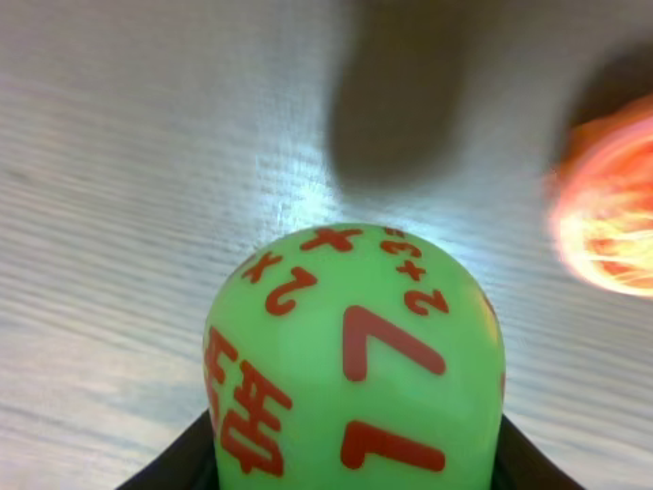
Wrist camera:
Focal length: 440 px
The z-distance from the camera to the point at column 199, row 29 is 126 mm.
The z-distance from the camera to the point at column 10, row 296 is 196 mm.
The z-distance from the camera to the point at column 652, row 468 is 185 mm.
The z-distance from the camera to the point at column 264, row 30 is 124 mm.
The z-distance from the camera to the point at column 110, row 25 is 130 mm.
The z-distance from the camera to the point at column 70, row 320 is 198 mm.
